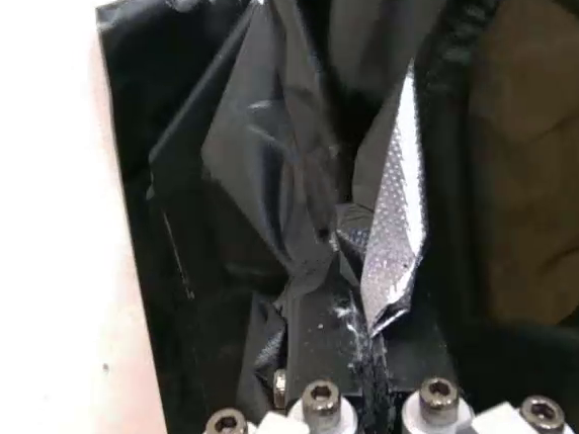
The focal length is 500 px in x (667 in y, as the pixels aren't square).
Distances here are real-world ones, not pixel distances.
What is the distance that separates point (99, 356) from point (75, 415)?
0.034m

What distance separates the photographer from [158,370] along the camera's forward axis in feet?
1.139

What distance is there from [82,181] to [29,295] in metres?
0.063

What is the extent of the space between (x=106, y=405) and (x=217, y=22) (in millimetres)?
209

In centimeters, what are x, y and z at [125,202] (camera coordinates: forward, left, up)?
(33.2, 10.7, 0.6)

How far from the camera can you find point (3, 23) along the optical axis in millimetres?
301

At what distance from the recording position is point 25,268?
1.042ft

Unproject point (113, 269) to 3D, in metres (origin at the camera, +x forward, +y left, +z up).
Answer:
(0.335, 0.115, -0.027)

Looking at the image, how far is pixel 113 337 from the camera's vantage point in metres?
0.343

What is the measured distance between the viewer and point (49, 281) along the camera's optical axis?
12.71 inches

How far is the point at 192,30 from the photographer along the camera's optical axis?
1.048 ft

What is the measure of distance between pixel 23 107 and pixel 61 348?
4.59 inches

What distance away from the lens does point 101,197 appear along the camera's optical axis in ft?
1.078

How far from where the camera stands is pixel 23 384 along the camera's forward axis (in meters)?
0.326

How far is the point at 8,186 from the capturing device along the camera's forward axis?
31.2 cm

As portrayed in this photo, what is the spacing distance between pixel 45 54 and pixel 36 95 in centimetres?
1.9

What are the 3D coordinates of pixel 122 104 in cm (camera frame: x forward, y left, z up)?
(31.6, 10.2, 5.2)
